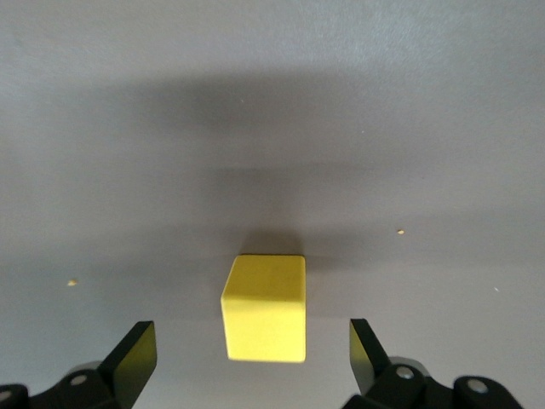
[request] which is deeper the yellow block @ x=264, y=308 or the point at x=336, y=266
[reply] The point at x=336, y=266 is the farther one.
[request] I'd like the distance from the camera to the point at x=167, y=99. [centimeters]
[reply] The point at x=167, y=99 sits about 19cm away.
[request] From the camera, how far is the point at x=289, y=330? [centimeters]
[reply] Roughly 19cm from the viewpoint.
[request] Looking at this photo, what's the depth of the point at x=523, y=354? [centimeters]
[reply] 24cm.
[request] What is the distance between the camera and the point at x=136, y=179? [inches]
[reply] Its depth is about 9in.
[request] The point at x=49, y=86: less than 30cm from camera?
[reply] Yep.
